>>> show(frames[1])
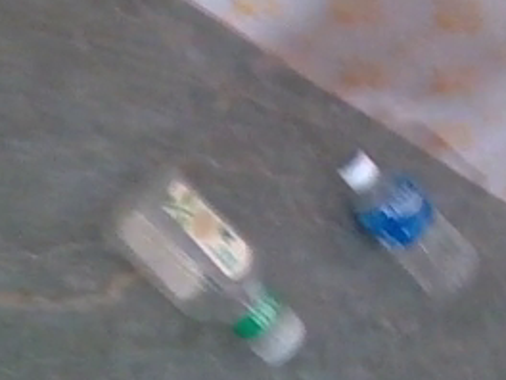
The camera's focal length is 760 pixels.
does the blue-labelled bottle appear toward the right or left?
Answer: right
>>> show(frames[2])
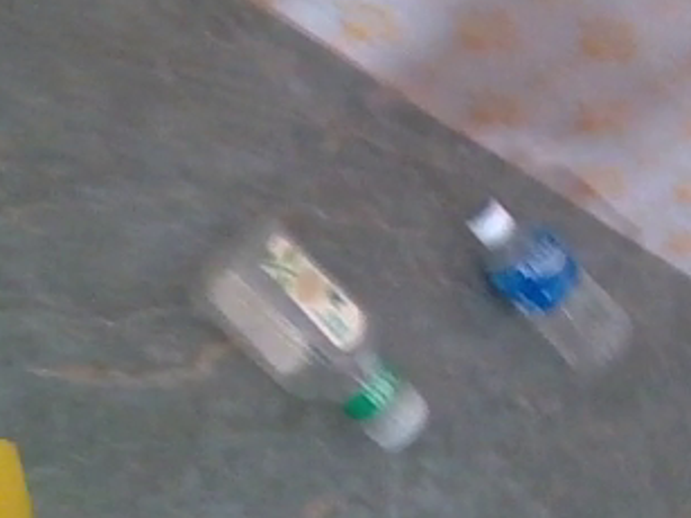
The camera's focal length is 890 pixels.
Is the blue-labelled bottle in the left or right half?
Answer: right
